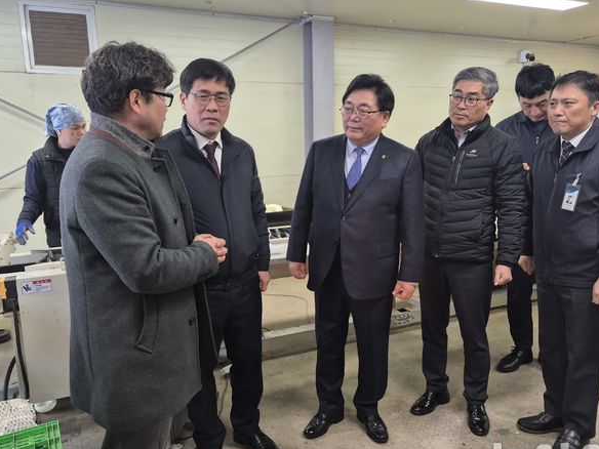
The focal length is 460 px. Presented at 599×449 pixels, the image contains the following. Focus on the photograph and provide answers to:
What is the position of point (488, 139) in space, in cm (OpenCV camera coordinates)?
(90, -40, 218)

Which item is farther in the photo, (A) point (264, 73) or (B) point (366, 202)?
(A) point (264, 73)

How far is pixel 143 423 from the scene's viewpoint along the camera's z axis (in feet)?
4.16

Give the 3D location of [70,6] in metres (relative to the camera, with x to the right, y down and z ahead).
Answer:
(-2.12, -2.02, 4.26)

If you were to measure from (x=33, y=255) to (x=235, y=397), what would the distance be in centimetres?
151

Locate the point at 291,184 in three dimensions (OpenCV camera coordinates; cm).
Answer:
(-9, -49, 558)

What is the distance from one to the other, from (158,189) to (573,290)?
178cm

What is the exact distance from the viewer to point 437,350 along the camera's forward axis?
2476 mm

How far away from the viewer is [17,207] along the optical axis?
4.32 metres

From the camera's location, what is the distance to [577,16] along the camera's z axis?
5469 mm

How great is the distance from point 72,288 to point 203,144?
0.81 meters

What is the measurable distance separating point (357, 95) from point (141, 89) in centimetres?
107

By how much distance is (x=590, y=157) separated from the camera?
6.31 ft

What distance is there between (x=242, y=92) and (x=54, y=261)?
10.7 feet

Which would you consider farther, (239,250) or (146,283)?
(239,250)

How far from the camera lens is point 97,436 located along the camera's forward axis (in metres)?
2.31

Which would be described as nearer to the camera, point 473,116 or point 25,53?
point 473,116

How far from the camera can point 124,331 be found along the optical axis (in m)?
1.21

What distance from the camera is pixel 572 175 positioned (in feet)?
6.45

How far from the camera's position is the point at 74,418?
8.06 ft

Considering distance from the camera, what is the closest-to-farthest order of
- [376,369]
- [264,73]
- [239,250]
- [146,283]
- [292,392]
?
[146,283] → [239,250] → [376,369] → [292,392] → [264,73]

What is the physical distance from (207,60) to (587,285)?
1831mm

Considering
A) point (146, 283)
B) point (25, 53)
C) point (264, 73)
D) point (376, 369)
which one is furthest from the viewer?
point (264, 73)
